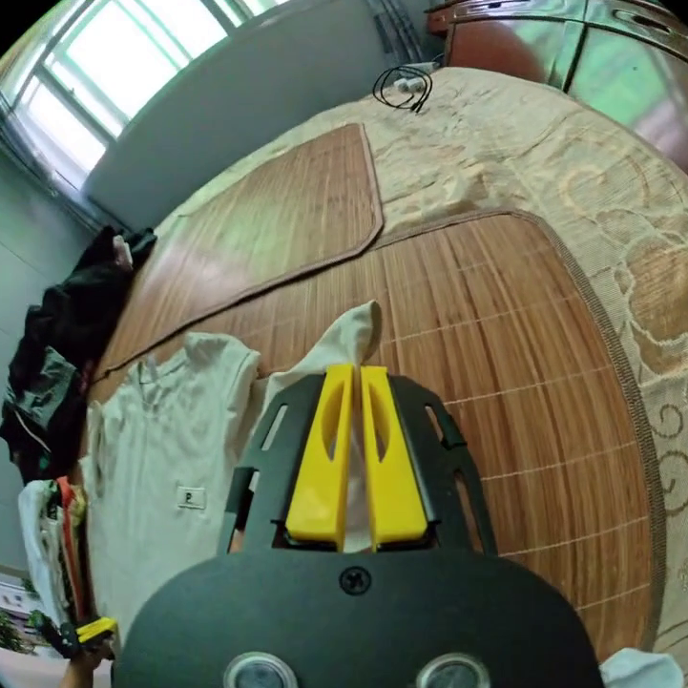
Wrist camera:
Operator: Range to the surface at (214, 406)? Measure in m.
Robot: 0.311m
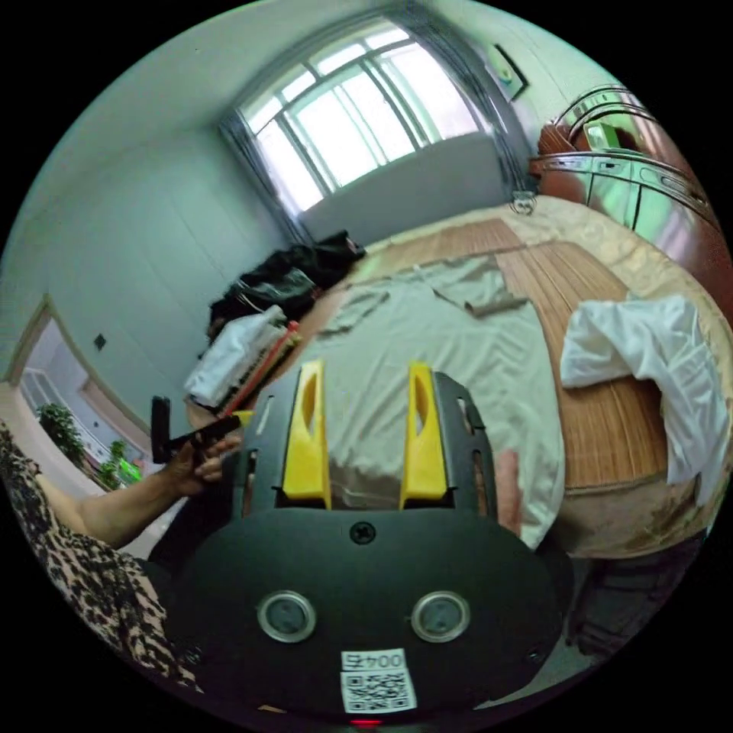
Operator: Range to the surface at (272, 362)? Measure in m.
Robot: 0.700m
